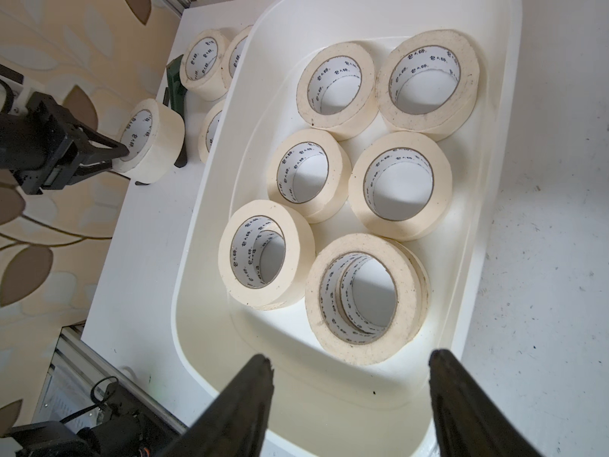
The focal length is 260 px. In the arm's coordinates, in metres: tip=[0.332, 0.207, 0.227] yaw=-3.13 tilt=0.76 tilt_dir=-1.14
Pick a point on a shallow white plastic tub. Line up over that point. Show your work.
Shallow white plastic tub: at (344, 410)
Going straight down, the gripper lands at: (408, 322)
Error right in the image ≈ -0.085 m
Error up in the image ≈ -0.100 m
Image right, in the arm's axes = (cos(yaw), sin(yaw)) = (cos(-3.13), sin(-3.13)) = (-1.000, -0.012)
Image up, in the arm's axes = (-sin(yaw), cos(yaw)) = (0.012, -1.000)
Move = error right × image right + error up × image up = -0.085 × (-1.000, -0.012) + (-0.100) × (0.012, -1.000) = (0.084, 0.101) m
New position = tip + move = (0.332, 0.207) + (0.084, 0.101) = (0.416, 0.308) m
Length of the move = √(0.084² + 0.101²) = 0.131 m
Lined up to begin with (within 0.02 m)? 0.131 ≥ 0.02, so no
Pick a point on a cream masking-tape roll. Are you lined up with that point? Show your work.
Cream masking-tape roll: at (437, 50)
Going straight down, the gripper lands at: (408, 322)
Error right in the image ≈ 0.043 m
Error up in the image ≈ 0.280 m
Image right, in the arm's axes = (cos(yaw), sin(yaw)) = (cos(-3.13), sin(-3.13)) = (-1.000, -0.012)
Image up, in the arm's axes = (-sin(yaw), cos(yaw)) = (0.012, -1.000)
Move = error right × image right + error up × image up = 0.043 × (-1.000, -0.012) + 0.280 × (0.012, -1.000) = (-0.040, -0.281) m
New position = tip + move = (0.332, 0.207) + (-0.040, -0.281) = (0.292, -0.074) m
Length of the move = √((-0.040)² + (-0.281)²) = 0.284 m
Lined up (within 0.02 m)? 0.284 ≥ 0.02, so no
